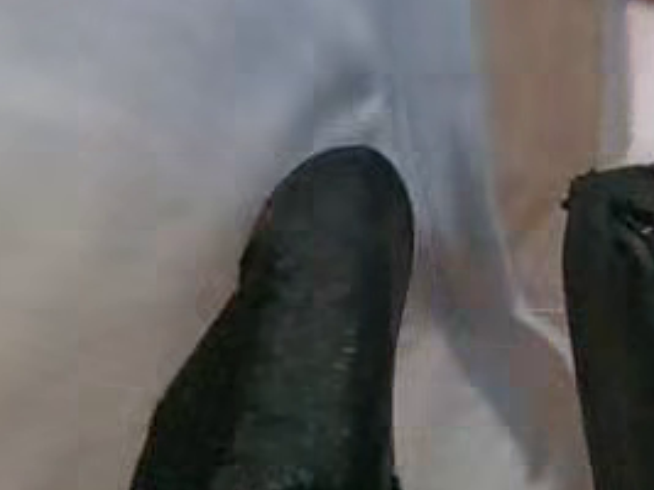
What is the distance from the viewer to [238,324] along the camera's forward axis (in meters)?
0.074

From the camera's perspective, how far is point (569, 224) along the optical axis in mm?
91

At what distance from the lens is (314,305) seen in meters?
0.073

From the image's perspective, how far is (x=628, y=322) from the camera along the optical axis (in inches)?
2.91

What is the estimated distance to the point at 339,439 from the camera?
64mm

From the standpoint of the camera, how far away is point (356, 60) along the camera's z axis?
108 millimetres

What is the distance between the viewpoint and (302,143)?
0.356 ft

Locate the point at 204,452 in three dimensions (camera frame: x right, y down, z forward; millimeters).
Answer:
(-8, 13, 65)

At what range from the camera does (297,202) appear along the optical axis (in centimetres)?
8.7

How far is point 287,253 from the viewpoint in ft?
0.258
